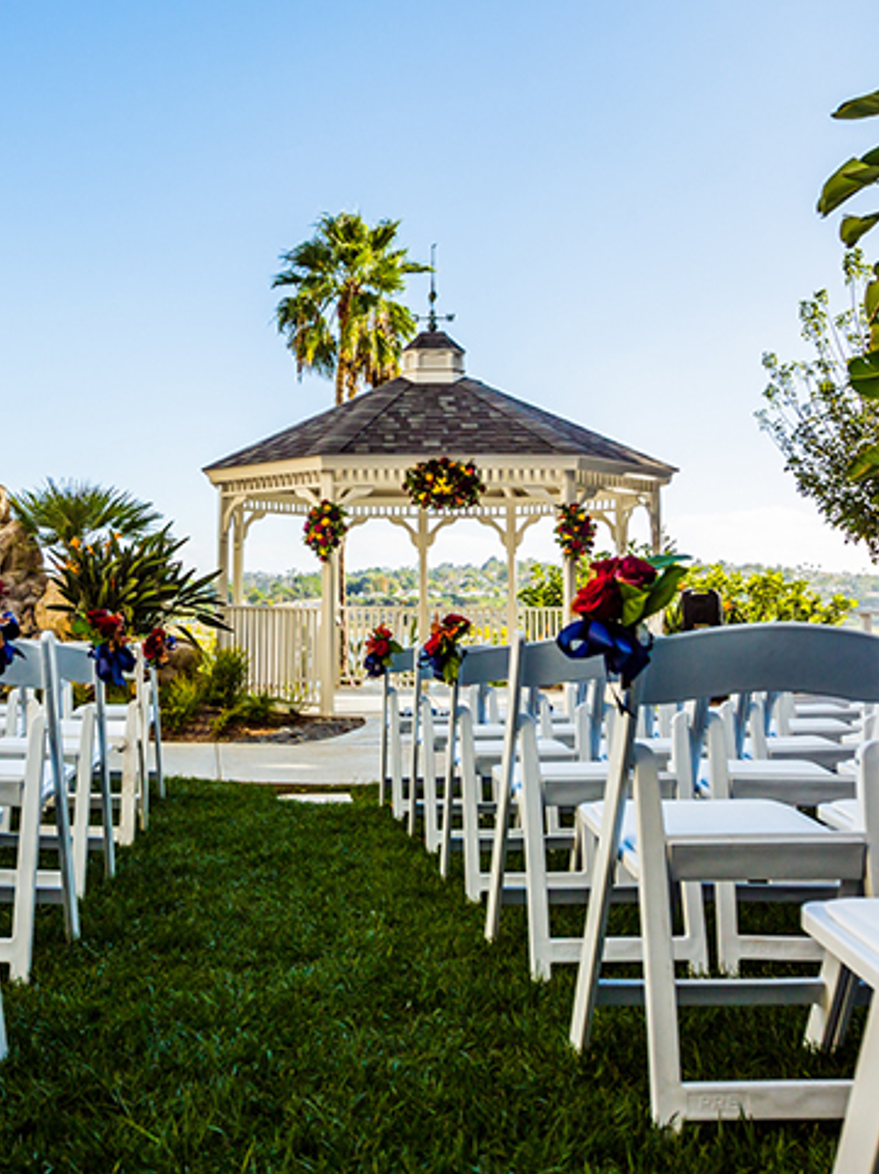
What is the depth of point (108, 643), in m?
5.270
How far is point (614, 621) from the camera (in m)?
2.356
